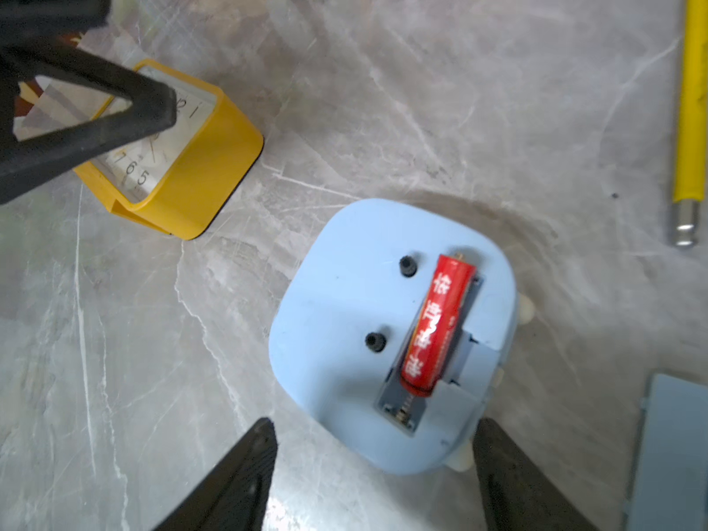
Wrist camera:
* **the blue battery cover depth estimate:** 0.104 meters
* **the light blue alarm depth estimate:** 0.118 meters
* **the yellow clock depth estimate:** 0.200 meters
* **the red battery depth estimate:** 0.102 meters
* **breadth of the light blue alarm:** 0.089 meters
